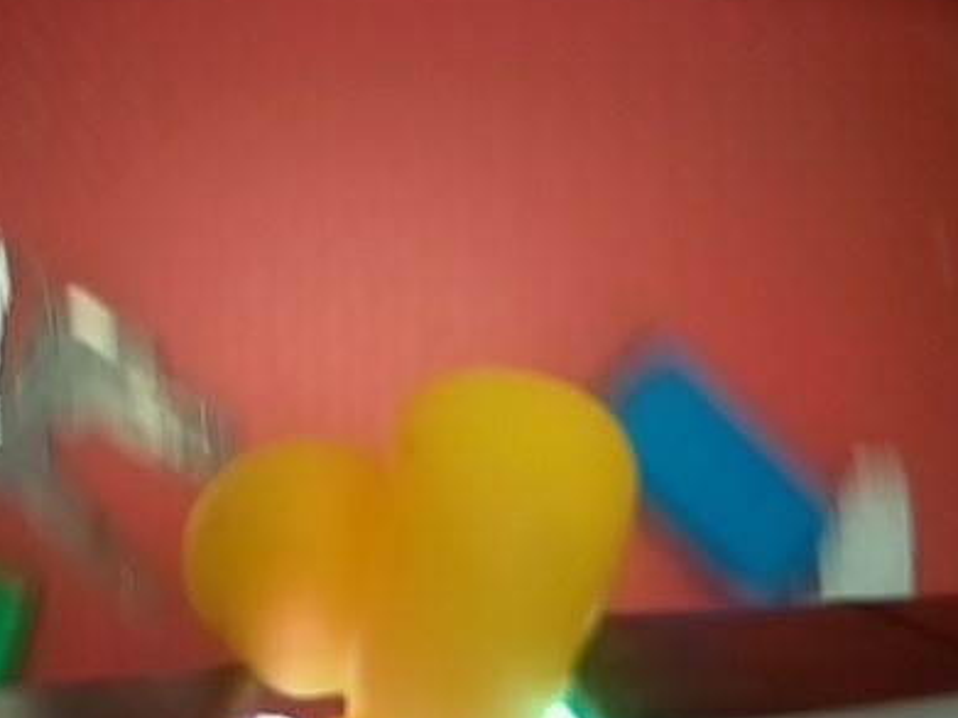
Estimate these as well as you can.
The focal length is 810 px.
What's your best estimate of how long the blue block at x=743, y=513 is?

Roughly 72 millimetres at its longest.

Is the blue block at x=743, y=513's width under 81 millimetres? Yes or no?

Yes

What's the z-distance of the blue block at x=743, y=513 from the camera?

Around 205 millimetres.

